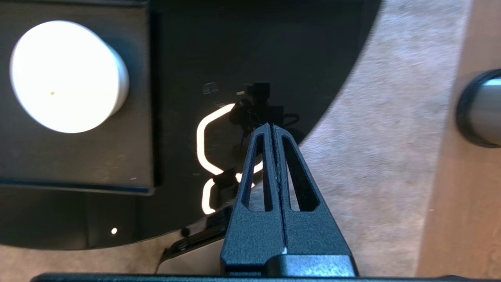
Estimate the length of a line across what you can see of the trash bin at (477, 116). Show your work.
Actual size: about 20.4 cm
Opposite edges: (477, 76), (477, 145)
Apparent size = 145 - 76 = 69 px
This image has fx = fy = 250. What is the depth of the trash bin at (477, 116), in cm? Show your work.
Distance from the camera = focal length * actual size / apparent size = 250 * 20.4 / 69 = 73.9 cm
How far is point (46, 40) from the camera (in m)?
0.273
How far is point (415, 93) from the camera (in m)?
0.742
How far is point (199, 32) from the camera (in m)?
0.316
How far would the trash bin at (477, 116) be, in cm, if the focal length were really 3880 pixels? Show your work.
Distance from the camera = focal length * actual size / apparent size = 3880 * 20.4 / 69 = 1147.1 cm
